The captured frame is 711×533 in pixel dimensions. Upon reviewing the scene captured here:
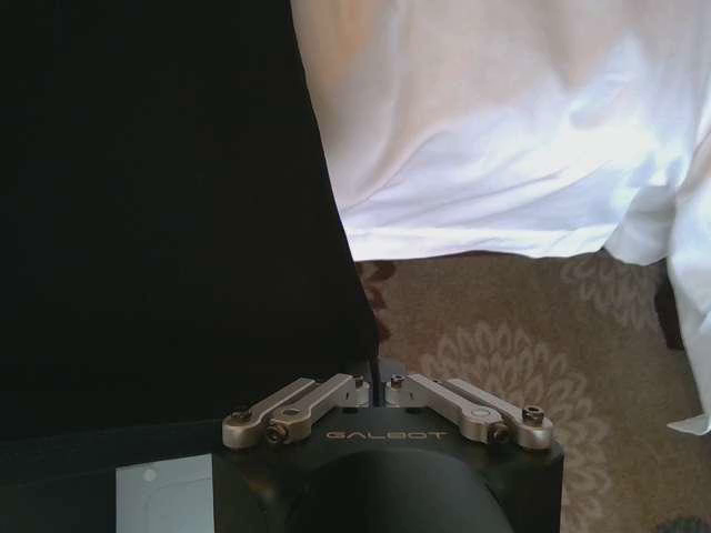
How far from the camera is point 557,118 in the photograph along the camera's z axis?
0.973 ft

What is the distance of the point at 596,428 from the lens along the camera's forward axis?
92.5 cm

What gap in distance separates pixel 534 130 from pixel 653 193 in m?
0.195

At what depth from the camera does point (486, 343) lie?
913 mm

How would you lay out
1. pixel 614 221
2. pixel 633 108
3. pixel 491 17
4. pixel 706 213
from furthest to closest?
pixel 614 221, pixel 706 213, pixel 633 108, pixel 491 17

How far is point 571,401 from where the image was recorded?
925mm

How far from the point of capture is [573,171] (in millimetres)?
334

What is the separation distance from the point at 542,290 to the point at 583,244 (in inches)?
19.46

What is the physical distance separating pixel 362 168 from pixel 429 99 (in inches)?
2.49

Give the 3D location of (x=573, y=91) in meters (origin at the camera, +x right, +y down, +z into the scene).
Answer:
(0.150, -0.121, 0.290)

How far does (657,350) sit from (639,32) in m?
0.936

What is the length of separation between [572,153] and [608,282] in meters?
0.813

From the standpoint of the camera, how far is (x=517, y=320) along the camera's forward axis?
935mm

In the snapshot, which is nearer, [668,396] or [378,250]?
[378,250]

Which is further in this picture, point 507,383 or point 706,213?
point 507,383

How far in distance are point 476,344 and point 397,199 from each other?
0.639m

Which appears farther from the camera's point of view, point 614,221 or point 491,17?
point 614,221

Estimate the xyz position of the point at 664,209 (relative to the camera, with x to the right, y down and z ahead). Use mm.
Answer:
(312, -61, 427)

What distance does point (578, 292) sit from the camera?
3.211 feet

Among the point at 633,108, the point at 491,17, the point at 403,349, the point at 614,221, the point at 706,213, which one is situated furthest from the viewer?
the point at 403,349

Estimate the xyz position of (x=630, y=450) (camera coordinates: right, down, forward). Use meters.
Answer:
(0.608, 0.391, 0.934)

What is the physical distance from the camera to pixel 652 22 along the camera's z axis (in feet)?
0.956

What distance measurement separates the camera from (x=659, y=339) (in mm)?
1000
